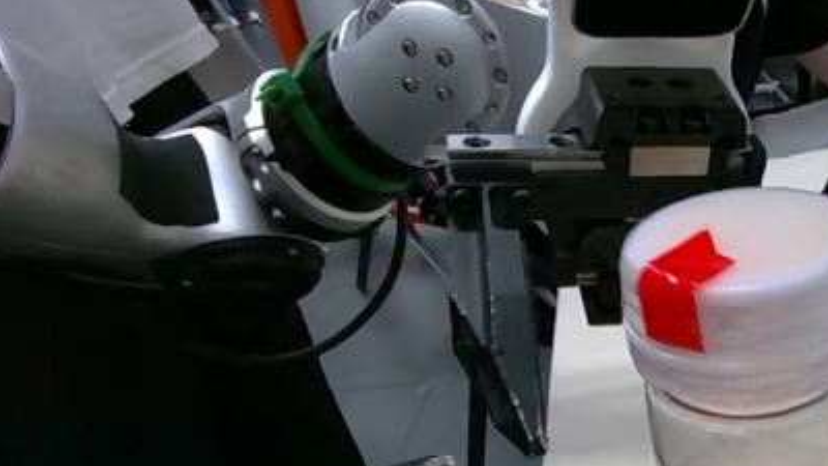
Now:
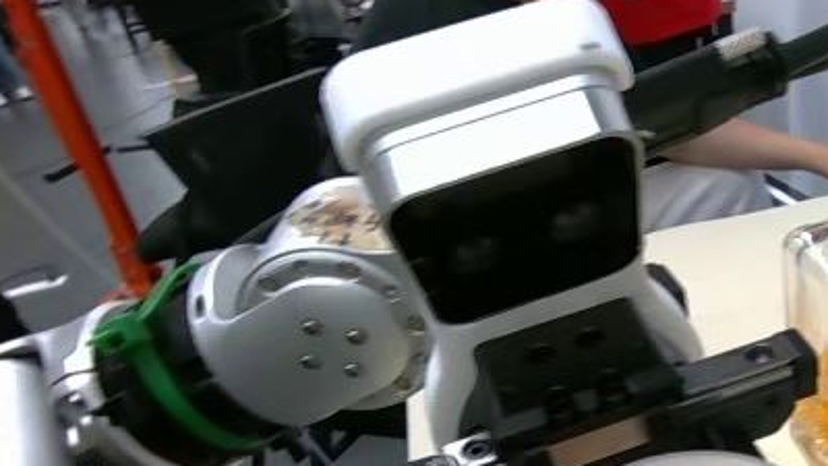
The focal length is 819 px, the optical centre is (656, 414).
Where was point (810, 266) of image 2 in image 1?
out of view
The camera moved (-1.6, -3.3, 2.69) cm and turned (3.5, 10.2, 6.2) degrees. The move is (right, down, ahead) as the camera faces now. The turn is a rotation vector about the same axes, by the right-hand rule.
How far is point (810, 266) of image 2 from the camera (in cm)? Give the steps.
In image 1: out of view, so can't triangulate
Estimated depth ≈ 36.9 cm
